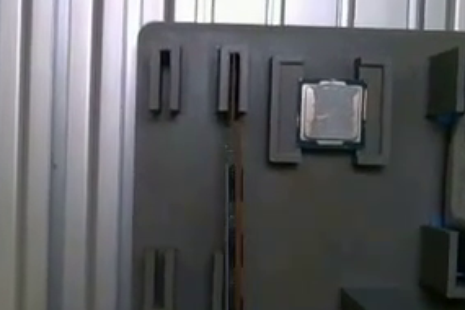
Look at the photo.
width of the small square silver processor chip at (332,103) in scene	3.4 cm
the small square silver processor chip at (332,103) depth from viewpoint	34.0 cm
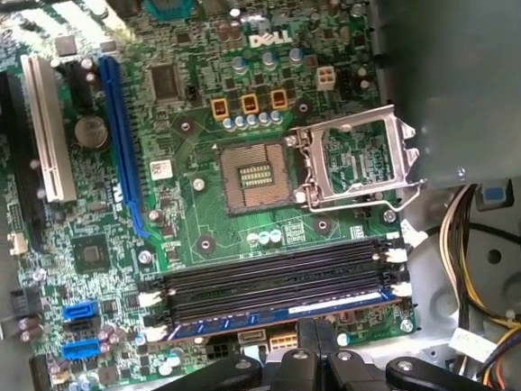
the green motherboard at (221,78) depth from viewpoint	22.2 cm
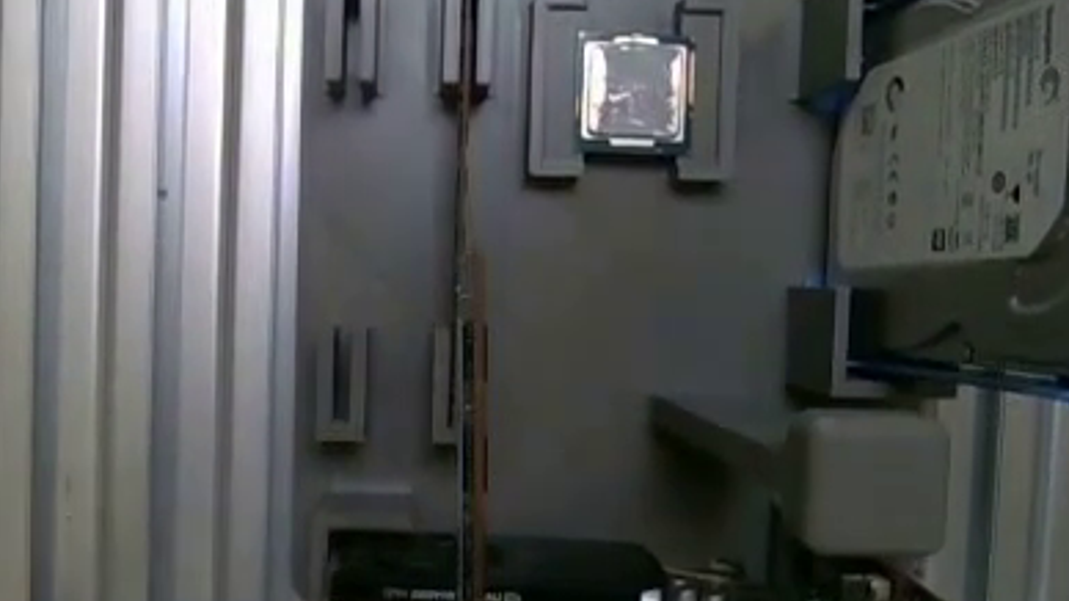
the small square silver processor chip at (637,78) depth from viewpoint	33.6 cm
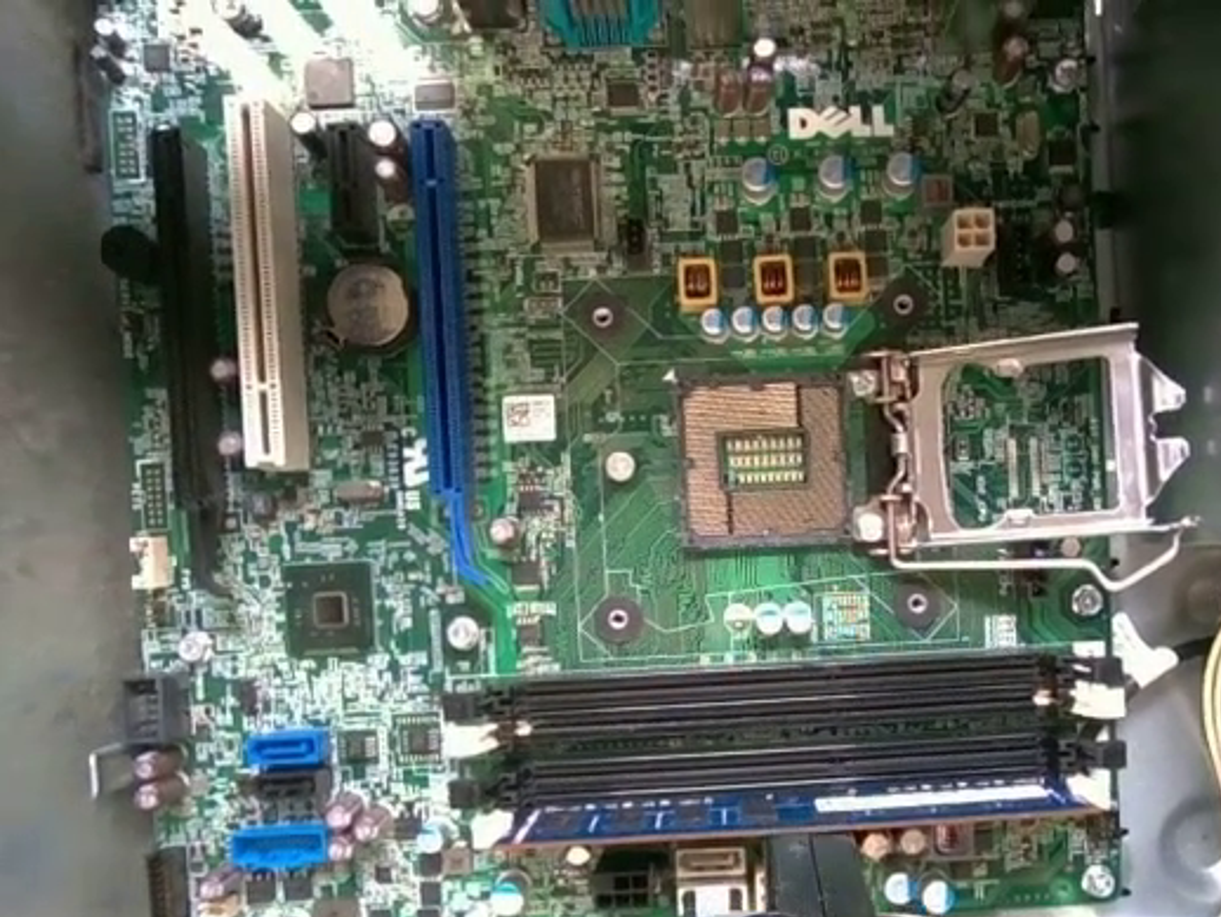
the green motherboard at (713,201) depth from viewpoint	23.1 cm
